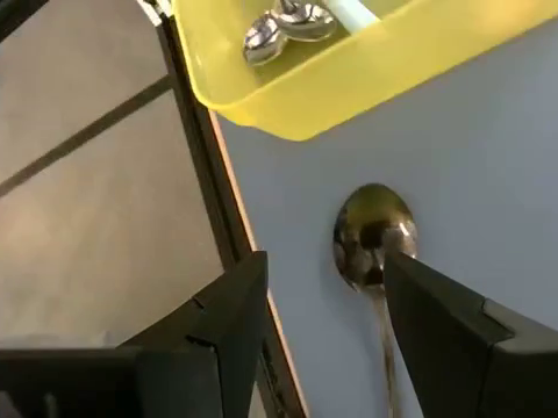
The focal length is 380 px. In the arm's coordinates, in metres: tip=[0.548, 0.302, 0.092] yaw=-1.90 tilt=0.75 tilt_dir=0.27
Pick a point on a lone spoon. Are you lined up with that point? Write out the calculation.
Lone spoon: pixel (371, 243)
Spot straight below the gripper: (394, 282)
Offset right in the picture ≈ -0.008 m
Offset up in the picture ≈ 0.016 m
Picture right, in the arm's axes = (cos(yaw), sin(yaw)) = (cos(-1.90), sin(-1.90)) = (-0.323, -0.946)
Picture up, in the arm's axes = (-sin(yaw), cos(yaw)) = (0.946, -0.323)
Move = offset right · picture right + offset up · picture up = -0.008 · (-0.323, -0.946) + 0.016 · (0.946, -0.323) = (0.018, 0.002) m
Target = tip + move = (0.548, 0.302) + (0.018, 0.002) = (0.566, 0.304) m
Distance to move = √(0.018² + 0.002²) = 0.018 m
Lined up (within 0.02 m)? 0.018 < 0.02, so yes
